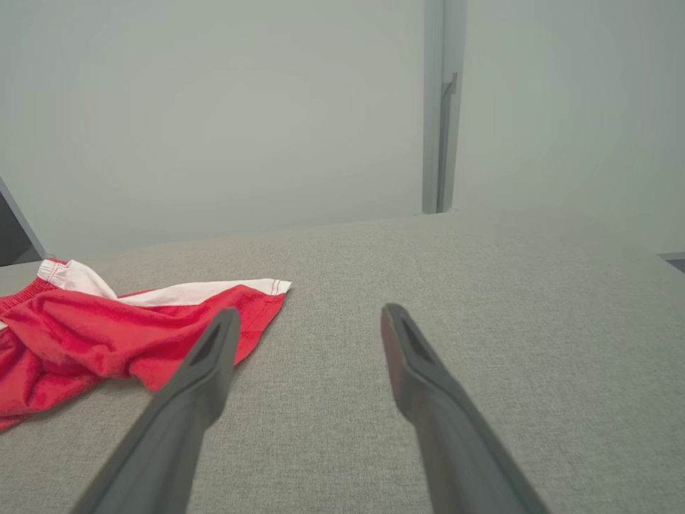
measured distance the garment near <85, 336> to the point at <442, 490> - 30.4cm
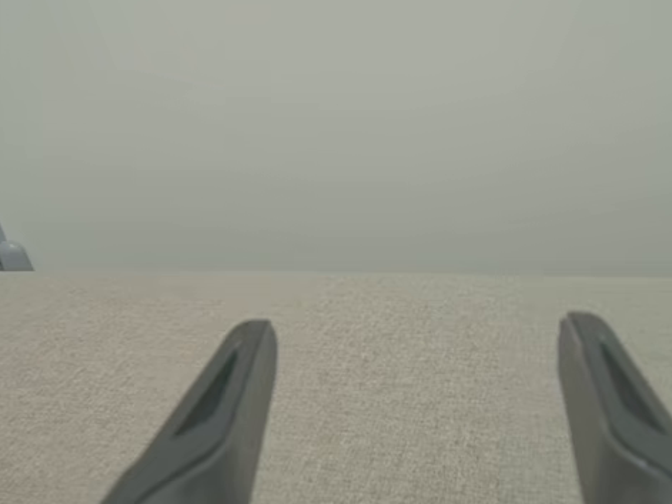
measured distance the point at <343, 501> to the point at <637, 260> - 53.2cm
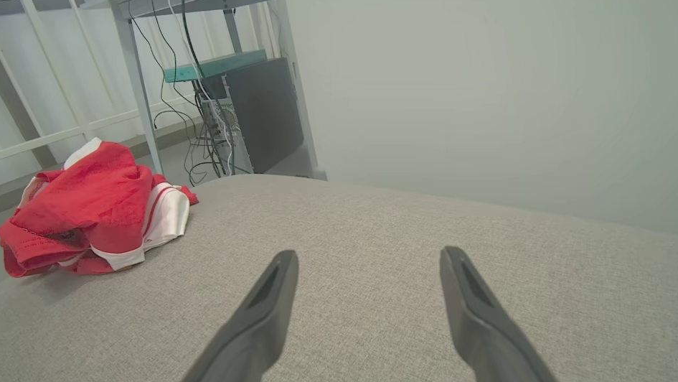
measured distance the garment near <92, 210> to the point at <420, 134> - 59.7cm
